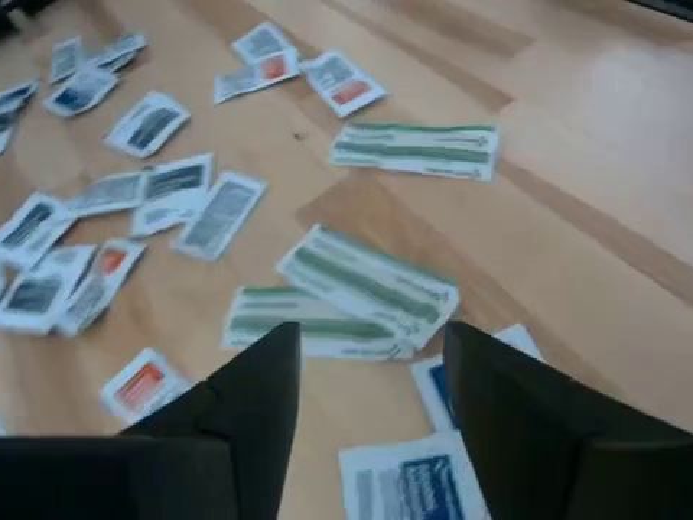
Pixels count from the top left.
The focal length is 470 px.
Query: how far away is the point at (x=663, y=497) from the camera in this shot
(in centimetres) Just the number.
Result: 4.7
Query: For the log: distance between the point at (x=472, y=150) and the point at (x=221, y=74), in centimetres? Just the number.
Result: 19.7
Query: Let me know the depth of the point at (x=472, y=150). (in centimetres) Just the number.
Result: 24.3
